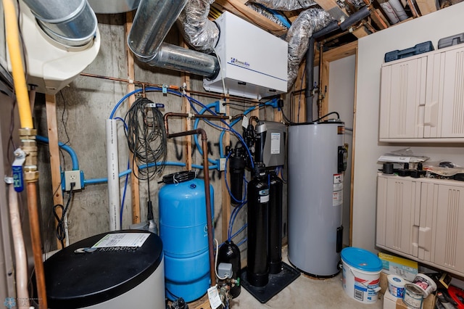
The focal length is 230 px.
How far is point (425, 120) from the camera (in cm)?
154.1
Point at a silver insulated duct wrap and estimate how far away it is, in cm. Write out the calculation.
Pixel: (303, 38)
Edge pixels: (287, 89), (315, 9)
Size in the image = sqrt((315 - 287)^2 + (89 - 9)^2) = 85 px
Physical size ≈ 68.7 cm
Depth = focal length * physical size / size in the image = 230 * 68.7 / 85 = 185.9 cm
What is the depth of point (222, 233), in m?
1.949
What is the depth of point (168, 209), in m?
1.406
